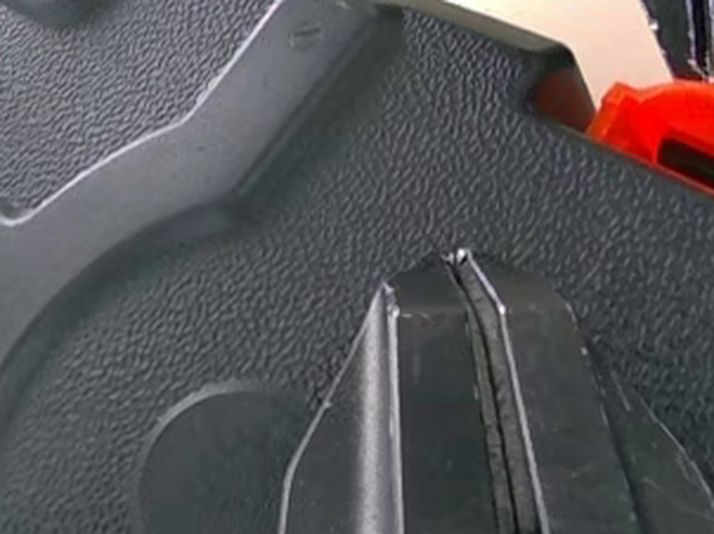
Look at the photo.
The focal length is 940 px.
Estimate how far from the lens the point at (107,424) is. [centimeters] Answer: I'd estimate 10.5 cm.
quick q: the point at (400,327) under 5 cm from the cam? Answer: no
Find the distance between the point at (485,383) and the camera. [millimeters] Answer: About 71 mm.
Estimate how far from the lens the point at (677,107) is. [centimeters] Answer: Roughly 11.2 cm from the viewpoint.
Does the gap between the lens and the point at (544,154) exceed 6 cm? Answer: yes
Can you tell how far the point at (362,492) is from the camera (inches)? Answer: 2.5 in.
